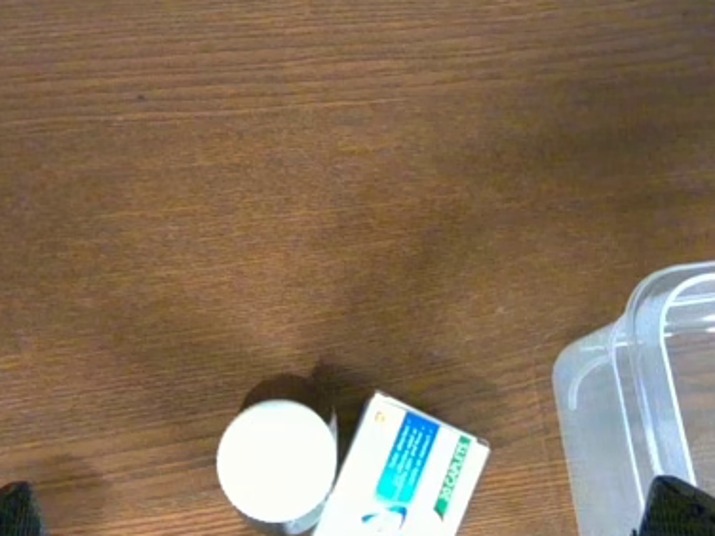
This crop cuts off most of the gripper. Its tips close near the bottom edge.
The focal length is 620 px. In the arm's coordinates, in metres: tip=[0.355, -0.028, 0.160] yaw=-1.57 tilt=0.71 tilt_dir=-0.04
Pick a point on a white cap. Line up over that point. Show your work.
White cap: at (276, 459)
Going straight down, the gripper lands at: (334, 492)
Offset right in the image ≈ -0.014 m
Offset up in the image ≈ 0.008 m
Image right, in the arm's axes = (cos(yaw), sin(yaw)) = (cos(-1.57), sin(-1.57)) = (0.001, -1.000)
Image up, in the arm's axes = (-sin(yaw), cos(yaw)) = (1.000, 0.001)
Move = offset right × image right + offset up × image up = -0.014 × (0.001, -1.000) + 0.008 × (1.000, 0.001) = (0.008, 0.014) m
New position = tip + move = (0.355, -0.028) + (0.008, 0.014) = (0.363, -0.014) m
Length of the move = √(0.008² + 0.014²) = 0.016 m
Lined up before moving (within 0.02 m)? 0.016 < 0.02, so yes
